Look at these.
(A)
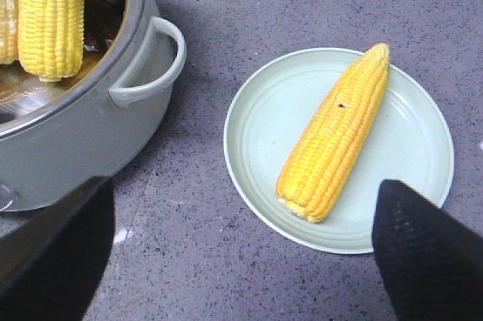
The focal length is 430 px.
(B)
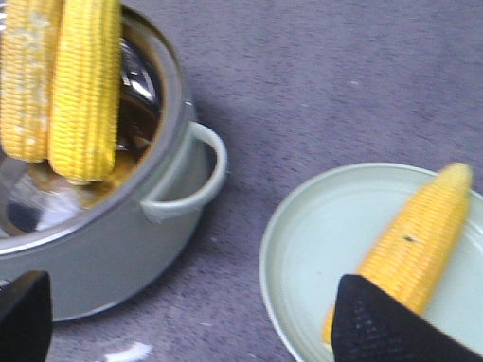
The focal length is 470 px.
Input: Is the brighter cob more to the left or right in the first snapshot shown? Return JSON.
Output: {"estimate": "right"}
